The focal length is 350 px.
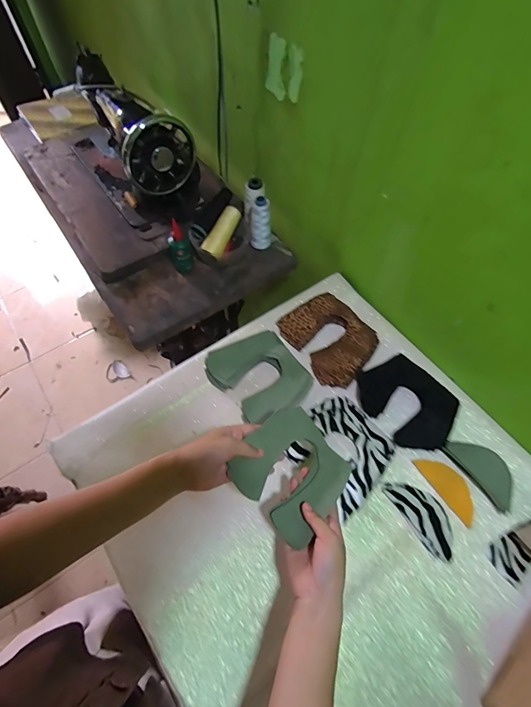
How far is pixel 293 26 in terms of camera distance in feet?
1.733

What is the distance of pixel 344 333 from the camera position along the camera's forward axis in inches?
26.06

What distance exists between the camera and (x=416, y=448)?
0.553m

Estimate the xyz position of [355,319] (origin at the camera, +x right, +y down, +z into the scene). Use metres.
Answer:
(0.167, -0.063, 0.651)

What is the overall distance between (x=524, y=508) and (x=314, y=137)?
2.230ft

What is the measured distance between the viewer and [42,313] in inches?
58.02

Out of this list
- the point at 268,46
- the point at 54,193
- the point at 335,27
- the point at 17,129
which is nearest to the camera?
the point at 335,27

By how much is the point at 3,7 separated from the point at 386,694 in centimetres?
250.3

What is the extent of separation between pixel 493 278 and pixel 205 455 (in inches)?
17.33

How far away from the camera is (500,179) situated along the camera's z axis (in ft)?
1.304

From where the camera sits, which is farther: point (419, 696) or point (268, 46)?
point (268, 46)

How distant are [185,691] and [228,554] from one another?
147mm

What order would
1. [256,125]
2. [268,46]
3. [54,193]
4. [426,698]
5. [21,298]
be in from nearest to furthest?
[426,698] < [268,46] < [256,125] < [54,193] < [21,298]

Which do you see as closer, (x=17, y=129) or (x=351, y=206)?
(x=351, y=206)

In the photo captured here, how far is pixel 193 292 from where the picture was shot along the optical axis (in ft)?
2.299

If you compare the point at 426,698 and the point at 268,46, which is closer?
the point at 426,698

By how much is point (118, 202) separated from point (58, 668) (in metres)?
0.812

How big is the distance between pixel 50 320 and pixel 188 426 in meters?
1.215

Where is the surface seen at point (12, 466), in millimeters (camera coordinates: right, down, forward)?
(-865, 387, 1193)

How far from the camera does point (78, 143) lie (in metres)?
0.883

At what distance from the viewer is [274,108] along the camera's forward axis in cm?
65.4

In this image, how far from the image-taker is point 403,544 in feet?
1.618

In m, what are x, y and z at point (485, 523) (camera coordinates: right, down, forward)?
(0.322, 0.248, 0.511)
